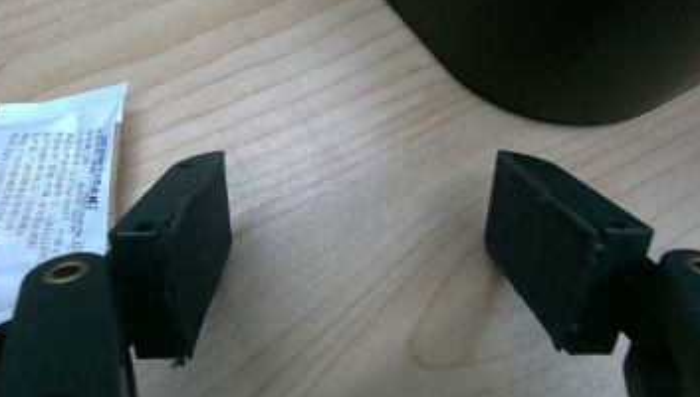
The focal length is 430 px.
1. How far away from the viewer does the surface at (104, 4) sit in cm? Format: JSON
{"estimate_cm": 13}
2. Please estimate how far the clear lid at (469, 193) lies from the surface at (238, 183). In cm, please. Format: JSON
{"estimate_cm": null}
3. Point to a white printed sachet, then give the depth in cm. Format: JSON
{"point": [16, 205], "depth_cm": 10}
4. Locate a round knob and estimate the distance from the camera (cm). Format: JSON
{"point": null, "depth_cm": null}
